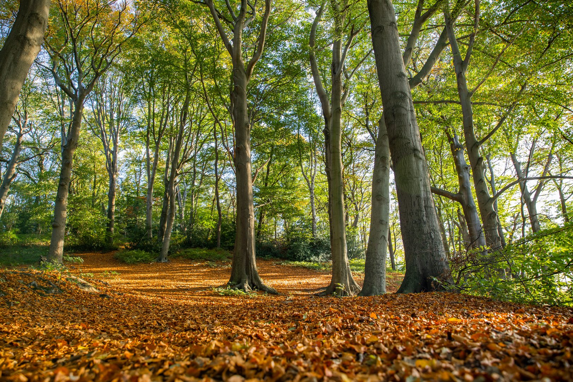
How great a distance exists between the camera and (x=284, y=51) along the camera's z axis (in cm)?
1139

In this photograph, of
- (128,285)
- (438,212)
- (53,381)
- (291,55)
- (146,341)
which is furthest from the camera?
(438,212)

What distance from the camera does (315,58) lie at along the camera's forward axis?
345 inches

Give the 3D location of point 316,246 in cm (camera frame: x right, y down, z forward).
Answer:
(208, 383, 1894)

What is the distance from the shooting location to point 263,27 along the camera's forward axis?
8.09 m

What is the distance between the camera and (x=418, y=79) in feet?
21.1

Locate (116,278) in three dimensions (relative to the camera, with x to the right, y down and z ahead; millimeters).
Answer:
(-5721, 2935, 9273)

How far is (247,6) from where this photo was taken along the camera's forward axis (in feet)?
28.9

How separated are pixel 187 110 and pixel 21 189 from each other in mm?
20707

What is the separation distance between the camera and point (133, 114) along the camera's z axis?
20.8 m

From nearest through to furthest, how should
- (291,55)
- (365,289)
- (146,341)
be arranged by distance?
(146,341) < (365,289) < (291,55)

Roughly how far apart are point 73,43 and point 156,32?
362cm

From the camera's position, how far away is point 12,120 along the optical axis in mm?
16938

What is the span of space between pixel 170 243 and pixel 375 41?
16.0 metres

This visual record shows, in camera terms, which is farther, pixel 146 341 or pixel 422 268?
pixel 422 268

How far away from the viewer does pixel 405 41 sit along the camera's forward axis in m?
11.2

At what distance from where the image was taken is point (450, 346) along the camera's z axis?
138cm

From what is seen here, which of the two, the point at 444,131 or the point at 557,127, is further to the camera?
the point at 444,131

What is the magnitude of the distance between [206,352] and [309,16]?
11.1 meters

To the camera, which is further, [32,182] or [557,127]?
[32,182]

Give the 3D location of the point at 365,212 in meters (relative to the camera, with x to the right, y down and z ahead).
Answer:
(8.93, 2.37, 31.00)

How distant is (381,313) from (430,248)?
66.2 inches

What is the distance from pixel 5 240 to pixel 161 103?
35.5 feet
